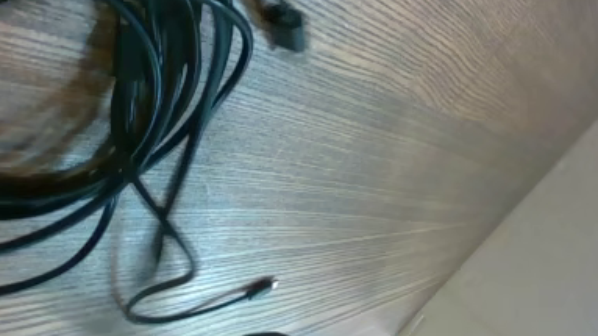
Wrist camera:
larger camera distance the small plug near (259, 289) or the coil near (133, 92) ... The small plug.
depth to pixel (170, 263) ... 0.251 m.
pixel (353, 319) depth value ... 0.590 m.
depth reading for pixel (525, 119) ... 0.493 m.
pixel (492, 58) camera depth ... 0.348 m.
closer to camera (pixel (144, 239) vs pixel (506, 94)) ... Pixel (144, 239).
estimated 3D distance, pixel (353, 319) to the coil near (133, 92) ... 0.489 m.
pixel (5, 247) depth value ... 0.169 m.
